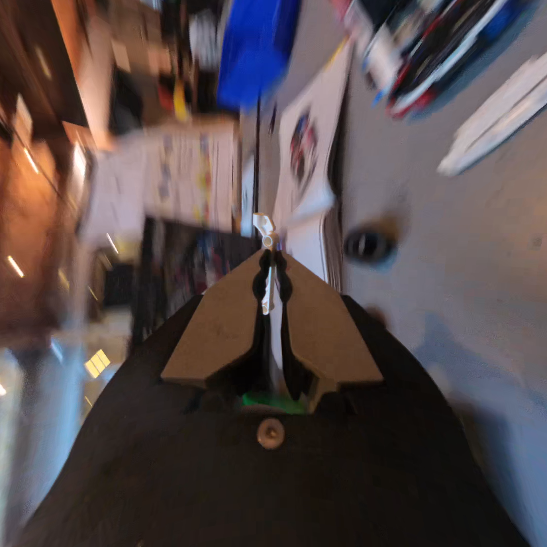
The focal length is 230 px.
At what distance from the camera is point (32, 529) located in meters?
0.040

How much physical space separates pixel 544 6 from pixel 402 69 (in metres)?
0.095

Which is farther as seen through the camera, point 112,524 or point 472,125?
point 472,125

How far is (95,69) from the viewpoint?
15.358 ft

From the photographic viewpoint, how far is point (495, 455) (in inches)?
6.91

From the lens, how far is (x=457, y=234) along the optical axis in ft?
0.687

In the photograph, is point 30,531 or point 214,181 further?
point 214,181

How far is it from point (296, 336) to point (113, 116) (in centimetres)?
629.5

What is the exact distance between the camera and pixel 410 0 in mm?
227

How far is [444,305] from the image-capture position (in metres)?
0.214

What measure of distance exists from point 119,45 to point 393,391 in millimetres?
7254

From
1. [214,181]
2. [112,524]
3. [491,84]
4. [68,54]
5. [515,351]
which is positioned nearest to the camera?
[112,524]

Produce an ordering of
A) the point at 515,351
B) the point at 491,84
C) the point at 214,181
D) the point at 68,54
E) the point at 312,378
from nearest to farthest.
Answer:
the point at 312,378 < the point at 515,351 < the point at 491,84 < the point at 214,181 < the point at 68,54

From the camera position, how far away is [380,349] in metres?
0.073

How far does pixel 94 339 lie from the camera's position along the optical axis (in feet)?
14.667

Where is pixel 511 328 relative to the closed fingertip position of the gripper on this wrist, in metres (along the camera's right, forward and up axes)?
(0.180, 0.021, -0.057)

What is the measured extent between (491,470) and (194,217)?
0.609 metres

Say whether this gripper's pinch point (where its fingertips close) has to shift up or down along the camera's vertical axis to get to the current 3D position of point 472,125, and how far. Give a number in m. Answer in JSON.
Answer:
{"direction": "up", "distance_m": 0.115}

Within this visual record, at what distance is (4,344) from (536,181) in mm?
5997

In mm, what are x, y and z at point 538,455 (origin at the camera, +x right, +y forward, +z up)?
(181, 156, -124)

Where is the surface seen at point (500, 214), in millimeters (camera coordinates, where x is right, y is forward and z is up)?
(182, 184, 47)

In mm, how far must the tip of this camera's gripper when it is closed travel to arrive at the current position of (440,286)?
174

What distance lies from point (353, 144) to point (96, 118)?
6.820 metres

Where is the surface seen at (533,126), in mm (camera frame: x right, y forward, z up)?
(195, 172, 110)

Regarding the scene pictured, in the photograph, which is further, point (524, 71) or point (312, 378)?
point (524, 71)

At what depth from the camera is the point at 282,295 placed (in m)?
0.111

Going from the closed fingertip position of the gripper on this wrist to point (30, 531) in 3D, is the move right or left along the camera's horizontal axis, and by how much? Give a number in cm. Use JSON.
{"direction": "left", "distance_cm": 4.2}
